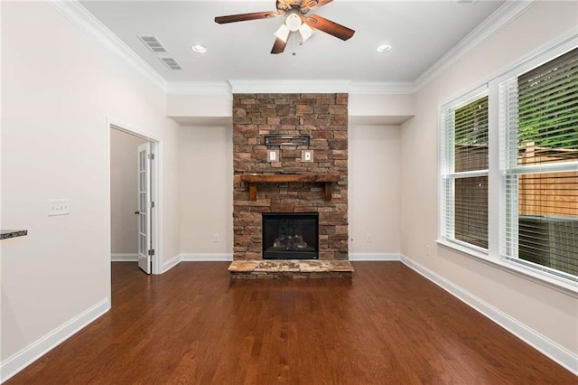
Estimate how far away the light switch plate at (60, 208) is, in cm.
223.8
